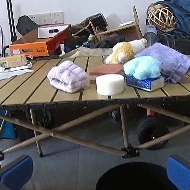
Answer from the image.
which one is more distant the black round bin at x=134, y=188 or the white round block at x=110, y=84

The black round bin.

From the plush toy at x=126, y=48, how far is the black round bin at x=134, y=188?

About 41.4 cm.

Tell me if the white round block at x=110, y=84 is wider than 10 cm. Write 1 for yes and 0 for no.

0

